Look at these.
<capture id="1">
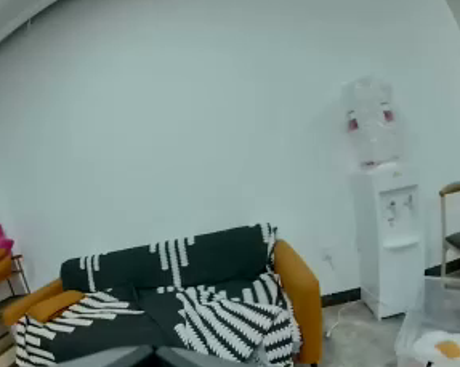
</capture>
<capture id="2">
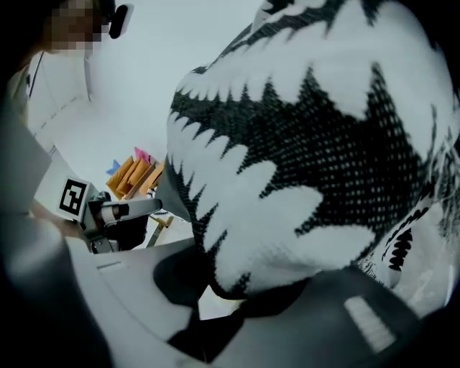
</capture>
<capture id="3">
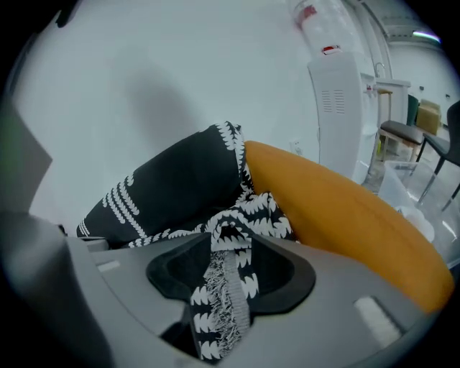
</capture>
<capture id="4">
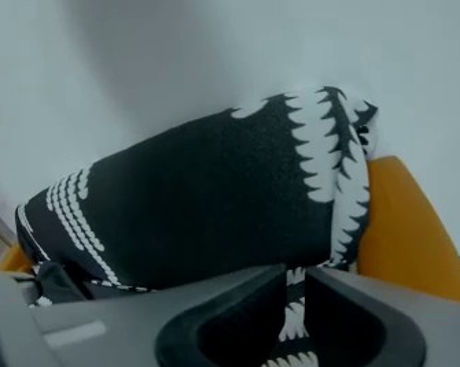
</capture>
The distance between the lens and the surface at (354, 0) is 0.5 ft.
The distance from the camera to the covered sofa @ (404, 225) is 0.5 ft.
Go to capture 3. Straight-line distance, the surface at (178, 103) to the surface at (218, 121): 0.6 ft.
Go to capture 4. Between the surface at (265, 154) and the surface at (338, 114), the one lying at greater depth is the surface at (265, 154).
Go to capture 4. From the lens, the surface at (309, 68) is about 0.7 ft away.
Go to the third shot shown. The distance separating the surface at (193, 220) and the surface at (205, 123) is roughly 1.3 ft.
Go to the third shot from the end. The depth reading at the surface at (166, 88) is 2.2 ft.
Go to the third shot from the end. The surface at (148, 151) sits 5.1 ft from the camera.
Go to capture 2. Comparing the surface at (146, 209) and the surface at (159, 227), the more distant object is the surface at (159, 227).
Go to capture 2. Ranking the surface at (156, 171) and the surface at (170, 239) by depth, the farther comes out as the surface at (170, 239).
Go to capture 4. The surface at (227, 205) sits 0.9 ft from the camera.
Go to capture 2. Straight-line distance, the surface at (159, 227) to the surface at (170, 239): 1.5 ft.
